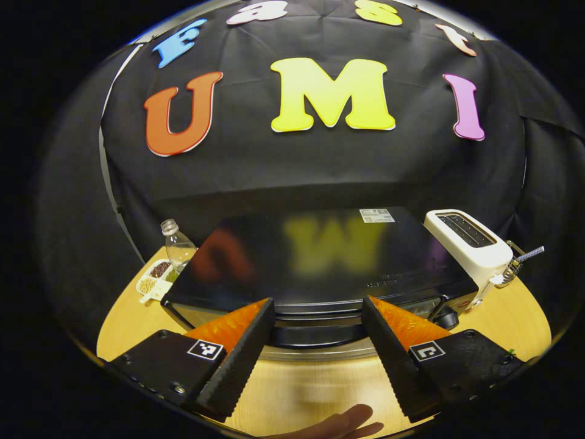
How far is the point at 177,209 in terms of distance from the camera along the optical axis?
0.556 meters

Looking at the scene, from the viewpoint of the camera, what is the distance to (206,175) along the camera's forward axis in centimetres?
50.6

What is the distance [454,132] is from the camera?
0.367 m

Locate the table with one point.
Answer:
(520, 316)

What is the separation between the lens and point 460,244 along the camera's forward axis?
8.04 inches

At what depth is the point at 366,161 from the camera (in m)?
0.459

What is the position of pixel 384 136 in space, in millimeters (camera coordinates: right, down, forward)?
(232, -253, 428)

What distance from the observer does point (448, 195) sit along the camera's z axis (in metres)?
0.460

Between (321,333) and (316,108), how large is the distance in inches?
20.53

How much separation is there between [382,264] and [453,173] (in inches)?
20.61

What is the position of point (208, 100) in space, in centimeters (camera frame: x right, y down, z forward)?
(-25.9, -38.4, 42.2)

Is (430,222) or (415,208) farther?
(415,208)

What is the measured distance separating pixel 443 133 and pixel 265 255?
1.930ft

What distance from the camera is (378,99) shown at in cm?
39.1

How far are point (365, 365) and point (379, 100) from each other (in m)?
0.650

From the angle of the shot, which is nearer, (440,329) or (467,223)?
(440,329)

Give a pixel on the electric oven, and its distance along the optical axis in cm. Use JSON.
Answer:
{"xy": [325, 262], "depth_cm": 17.8}

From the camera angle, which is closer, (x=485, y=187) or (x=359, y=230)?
(x=359, y=230)

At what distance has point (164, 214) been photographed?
0.569m
